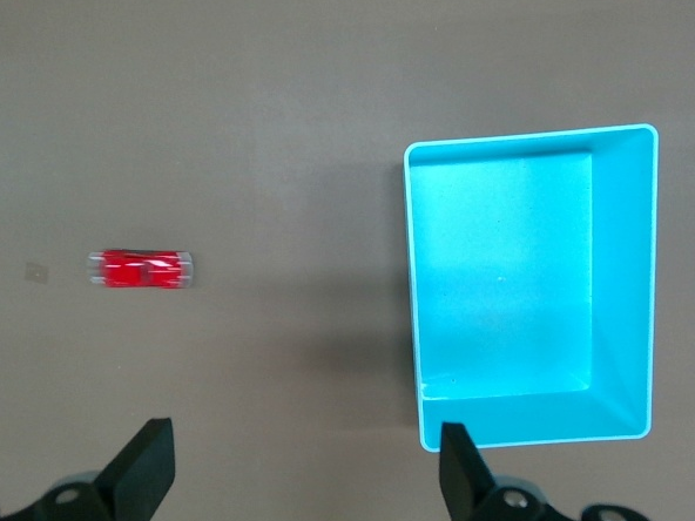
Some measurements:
Input: Tell me how far into the scene the box at 532,285 sits, measured from the camera.
A: 76 mm
B: 285 mm
C: 552 mm
D: 148 mm
Output: C
Input: Is distance camera to the toy at 140,270 smaller than 380 mm?
A: No
B: Yes
Output: A
Input: Is the point at 600,474 less than 300 mm away from where the picture was taken?
A: Yes
B: No
Output: B
Input: From this vantage point, how far off is the point at 218,358?
A: 288 mm
B: 568 mm
Output: B
Input: Tell me the distance from the camera to the point at 295,248.
A: 283 mm
B: 549 mm
C: 76 mm
D: 146 mm
Output: B
